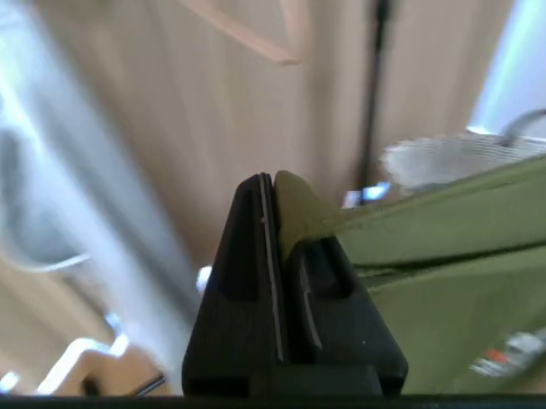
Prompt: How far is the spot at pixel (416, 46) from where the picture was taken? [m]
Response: 0.981 m

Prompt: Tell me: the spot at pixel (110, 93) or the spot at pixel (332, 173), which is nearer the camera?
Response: the spot at pixel (110, 93)

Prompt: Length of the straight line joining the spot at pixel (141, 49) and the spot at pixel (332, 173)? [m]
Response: 0.662 m

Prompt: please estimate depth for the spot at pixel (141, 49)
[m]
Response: 0.630 m

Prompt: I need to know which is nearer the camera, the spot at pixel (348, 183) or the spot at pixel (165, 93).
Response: the spot at pixel (165, 93)

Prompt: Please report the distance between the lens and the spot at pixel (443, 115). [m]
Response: 1.256 m

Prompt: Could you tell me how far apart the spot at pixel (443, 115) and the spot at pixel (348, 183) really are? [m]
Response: 0.393 m

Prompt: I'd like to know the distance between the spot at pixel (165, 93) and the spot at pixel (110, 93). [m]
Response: 0.101 m

